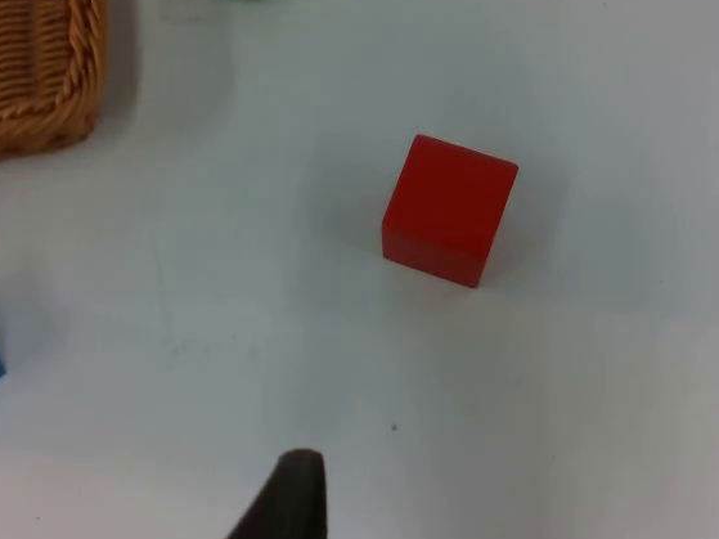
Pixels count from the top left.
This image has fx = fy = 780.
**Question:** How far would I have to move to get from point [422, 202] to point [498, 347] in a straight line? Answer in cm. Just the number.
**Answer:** 8.2

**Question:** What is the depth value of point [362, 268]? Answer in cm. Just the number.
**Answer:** 38.8

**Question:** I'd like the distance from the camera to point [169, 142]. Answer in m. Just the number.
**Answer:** 0.415

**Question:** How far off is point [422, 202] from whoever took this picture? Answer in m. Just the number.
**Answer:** 0.345

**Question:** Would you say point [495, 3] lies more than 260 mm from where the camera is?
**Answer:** Yes.

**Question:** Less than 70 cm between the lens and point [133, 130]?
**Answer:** Yes.

